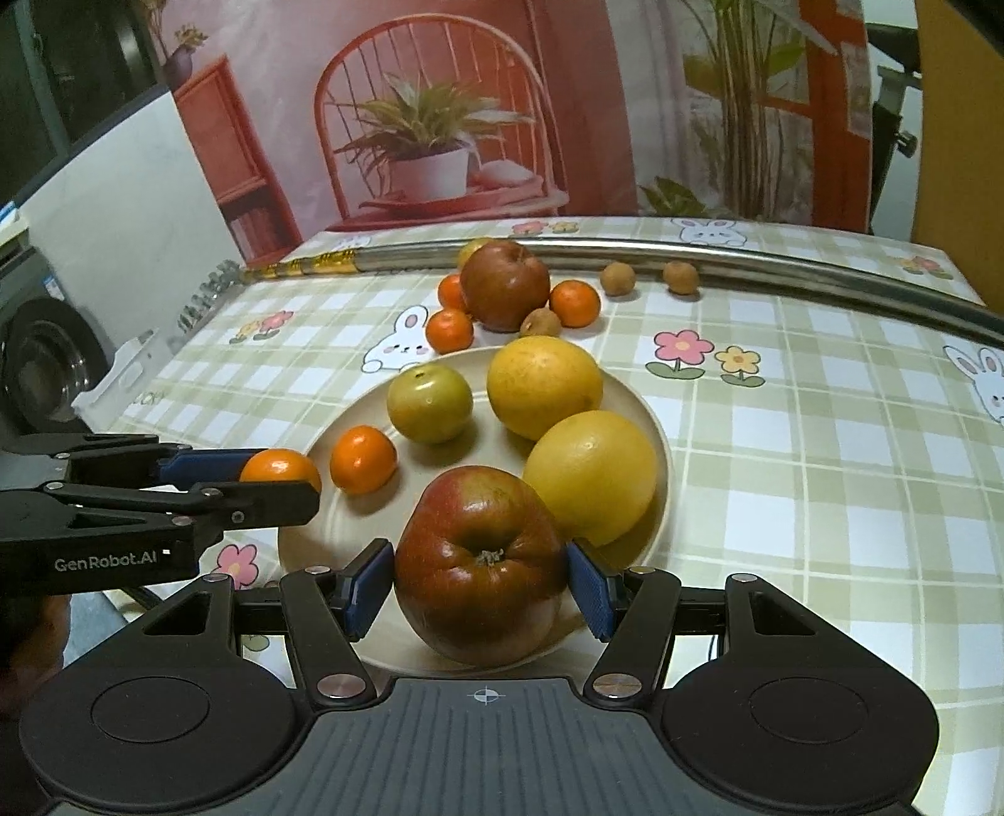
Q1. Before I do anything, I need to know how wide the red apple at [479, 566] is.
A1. 5 cm.

